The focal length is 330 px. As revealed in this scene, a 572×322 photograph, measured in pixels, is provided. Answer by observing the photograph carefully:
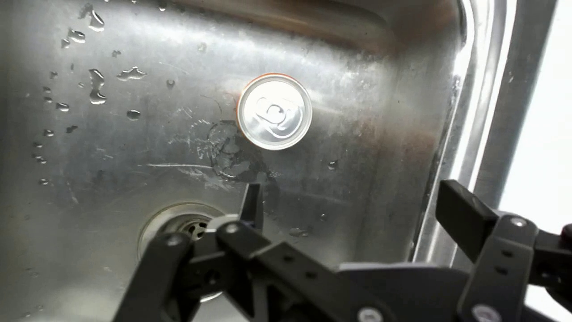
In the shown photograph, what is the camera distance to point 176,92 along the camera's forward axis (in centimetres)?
32.0

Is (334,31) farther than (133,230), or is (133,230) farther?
(133,230)

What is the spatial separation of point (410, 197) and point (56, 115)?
0.331m

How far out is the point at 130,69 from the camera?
0.311m

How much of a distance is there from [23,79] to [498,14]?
0.383 m

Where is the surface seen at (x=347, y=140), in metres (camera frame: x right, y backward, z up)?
(0.062, -0.339, 0.022)

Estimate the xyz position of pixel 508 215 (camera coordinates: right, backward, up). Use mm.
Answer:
(83, -123, -20)

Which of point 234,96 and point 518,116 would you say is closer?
point 518,116

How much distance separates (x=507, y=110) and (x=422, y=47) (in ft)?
0.269

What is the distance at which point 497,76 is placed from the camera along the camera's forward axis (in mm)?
219

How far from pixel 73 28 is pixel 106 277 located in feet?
0.831

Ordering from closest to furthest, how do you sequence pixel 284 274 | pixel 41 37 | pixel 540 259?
pixel 284 274, pixel 540 259, pixel 41 37

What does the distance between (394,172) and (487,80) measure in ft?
0.347

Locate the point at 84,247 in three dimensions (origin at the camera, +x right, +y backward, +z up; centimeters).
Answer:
(-21.4, -34.4, -9.0)

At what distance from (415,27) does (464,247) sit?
0.192 metres

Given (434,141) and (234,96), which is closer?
(434,141)

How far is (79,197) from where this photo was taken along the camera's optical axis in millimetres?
331

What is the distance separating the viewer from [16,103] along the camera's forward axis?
11.59 inches

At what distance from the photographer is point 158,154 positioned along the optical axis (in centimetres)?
33.2

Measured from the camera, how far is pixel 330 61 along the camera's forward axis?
323 mm

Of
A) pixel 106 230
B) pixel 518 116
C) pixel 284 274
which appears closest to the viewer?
pixel 284 274

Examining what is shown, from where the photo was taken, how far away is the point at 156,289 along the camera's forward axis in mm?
87

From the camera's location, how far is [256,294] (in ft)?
0.319
